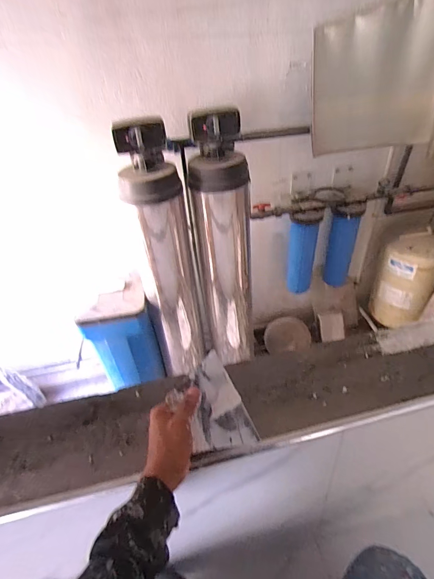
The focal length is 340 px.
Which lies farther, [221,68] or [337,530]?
[221,68]

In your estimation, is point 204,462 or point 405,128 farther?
point 405,128

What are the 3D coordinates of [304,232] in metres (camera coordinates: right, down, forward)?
(0.548, -0.358, 2.112)

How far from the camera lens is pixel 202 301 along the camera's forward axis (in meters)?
1.969

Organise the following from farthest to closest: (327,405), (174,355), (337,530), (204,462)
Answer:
(174,355) → (337,530) → (327,405) → (204,462)

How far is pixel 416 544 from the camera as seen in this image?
0.810 m

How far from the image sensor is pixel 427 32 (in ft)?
4.992

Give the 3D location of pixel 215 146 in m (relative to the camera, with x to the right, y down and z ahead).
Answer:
(-0.008, -0.622, 1.465)

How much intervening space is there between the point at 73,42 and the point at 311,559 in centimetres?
209.5

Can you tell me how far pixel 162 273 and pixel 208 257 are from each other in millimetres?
251

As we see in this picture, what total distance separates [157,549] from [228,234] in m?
1.413

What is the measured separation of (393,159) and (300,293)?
1.027 meters

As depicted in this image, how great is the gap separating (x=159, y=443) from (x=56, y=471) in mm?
177

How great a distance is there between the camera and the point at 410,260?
208.2 centimetres

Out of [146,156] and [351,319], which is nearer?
[146,156]

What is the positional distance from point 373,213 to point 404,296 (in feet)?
1.914

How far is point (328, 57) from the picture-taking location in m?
1.506

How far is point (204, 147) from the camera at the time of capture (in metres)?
1.496

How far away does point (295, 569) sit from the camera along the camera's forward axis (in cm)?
77.3

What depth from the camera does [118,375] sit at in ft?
6.599

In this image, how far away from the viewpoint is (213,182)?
4.873 ft

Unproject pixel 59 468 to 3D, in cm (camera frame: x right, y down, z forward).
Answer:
(-23.1, 26.1, 49.1)

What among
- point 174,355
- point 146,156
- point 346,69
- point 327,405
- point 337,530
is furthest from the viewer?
point 174,355
